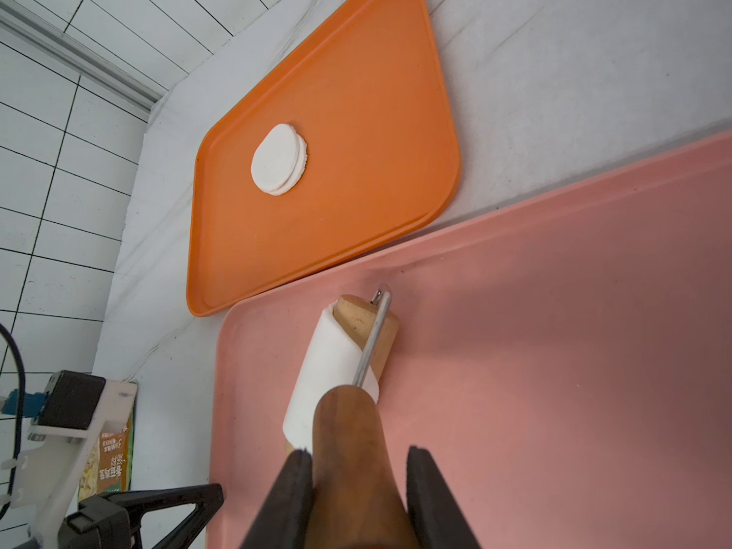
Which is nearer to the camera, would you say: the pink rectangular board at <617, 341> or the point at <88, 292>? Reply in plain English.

For the pink rectangular board at <617, 341> versus the point at <88, 292>, closer to the camera is the pink rectangular board at <617, 341>.

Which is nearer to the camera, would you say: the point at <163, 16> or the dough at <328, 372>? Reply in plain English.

For the point at <163, 16> versus the dough at <328, 372>, closer to the camera is the dough at <328, 372>.

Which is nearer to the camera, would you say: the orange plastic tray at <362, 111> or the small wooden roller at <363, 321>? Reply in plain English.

For the orange plastic tray at <362, 111> versus the small wooden roller at <363, 321>, closer to the camera is the small wooden roller.

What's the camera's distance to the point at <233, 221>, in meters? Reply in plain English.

The point at <233, 221> has a depth from the camera of 0.32 m.

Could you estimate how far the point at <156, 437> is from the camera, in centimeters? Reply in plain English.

The camera is separated from the point at <156, 437> by 33 cm.

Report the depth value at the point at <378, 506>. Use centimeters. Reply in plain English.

The point at <378, 506> is at a depth of 6 cm.

